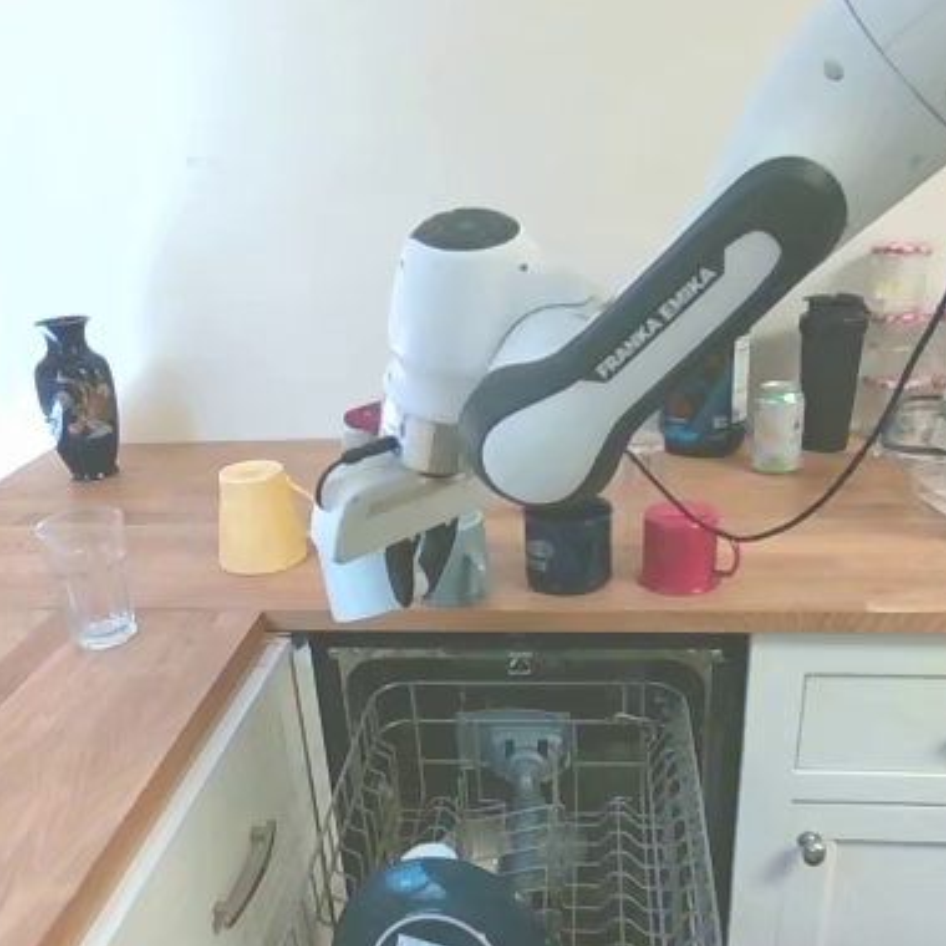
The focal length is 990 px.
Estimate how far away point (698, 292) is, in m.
0.522
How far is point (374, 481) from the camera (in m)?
0.727
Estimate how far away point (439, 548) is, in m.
0.848
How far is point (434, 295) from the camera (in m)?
0.641
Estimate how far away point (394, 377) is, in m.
0.711
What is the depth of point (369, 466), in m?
0.733
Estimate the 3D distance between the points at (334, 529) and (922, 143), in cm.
44.2
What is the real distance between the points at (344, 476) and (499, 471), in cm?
15.8
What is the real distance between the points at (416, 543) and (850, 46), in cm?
46.9
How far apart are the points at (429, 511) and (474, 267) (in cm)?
22.3
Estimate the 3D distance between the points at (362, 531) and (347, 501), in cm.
3.8
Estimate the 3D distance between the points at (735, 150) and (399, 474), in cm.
32.5
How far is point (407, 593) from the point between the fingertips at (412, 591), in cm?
2.5
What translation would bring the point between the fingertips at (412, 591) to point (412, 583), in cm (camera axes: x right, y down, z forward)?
0.0, -0.8, -3.0
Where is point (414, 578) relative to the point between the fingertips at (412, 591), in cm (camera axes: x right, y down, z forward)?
0.3, -1.2, -3.3
